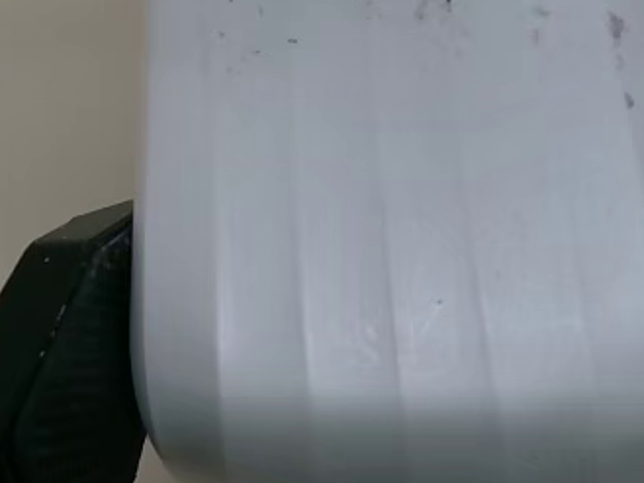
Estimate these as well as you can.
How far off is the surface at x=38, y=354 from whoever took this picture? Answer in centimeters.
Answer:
6.5
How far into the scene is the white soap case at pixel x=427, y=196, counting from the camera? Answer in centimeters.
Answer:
7.0
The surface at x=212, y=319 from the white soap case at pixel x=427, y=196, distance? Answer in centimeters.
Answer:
2.2
